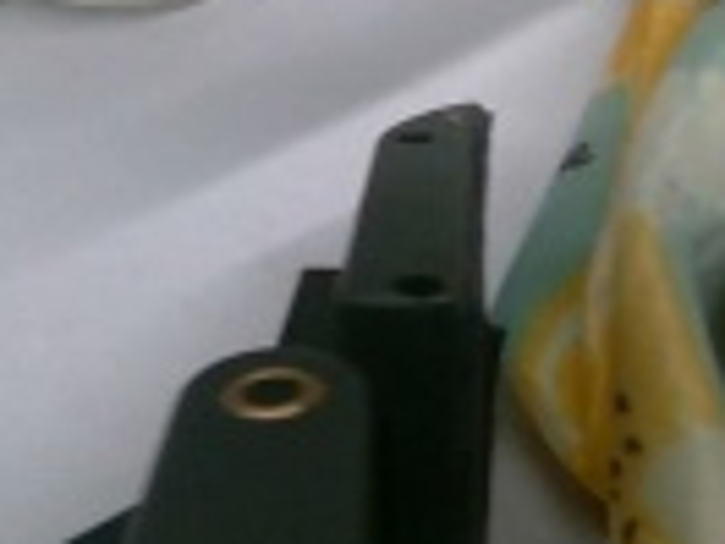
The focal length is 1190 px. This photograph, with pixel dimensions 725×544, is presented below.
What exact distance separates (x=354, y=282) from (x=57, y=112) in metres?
0.065

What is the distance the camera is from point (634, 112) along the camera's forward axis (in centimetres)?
9.3

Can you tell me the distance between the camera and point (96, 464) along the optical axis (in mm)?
110

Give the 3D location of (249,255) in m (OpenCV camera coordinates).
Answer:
(-0.011, -0.002, 0.120)

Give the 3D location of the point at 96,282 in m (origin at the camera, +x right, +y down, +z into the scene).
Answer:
(-0.025, 0.001, 0.119)

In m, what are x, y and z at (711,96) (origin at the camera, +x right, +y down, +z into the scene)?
(0.026, -0.013, 0.084)

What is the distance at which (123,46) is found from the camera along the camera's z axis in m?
0.132

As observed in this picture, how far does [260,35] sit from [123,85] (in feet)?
0.052

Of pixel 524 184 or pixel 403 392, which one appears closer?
pixel 403 392

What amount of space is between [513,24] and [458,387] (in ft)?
0.227

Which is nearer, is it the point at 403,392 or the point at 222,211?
the point at 403,392

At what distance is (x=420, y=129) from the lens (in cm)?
9.4

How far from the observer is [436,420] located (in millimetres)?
74

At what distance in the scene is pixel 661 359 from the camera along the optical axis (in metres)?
0.075

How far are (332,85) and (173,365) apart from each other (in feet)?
0.116

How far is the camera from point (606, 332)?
0.081 meters

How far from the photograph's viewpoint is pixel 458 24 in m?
0.132

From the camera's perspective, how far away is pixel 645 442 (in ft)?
0.243

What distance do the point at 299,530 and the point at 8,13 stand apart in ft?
0.307

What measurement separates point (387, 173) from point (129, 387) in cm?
3.9
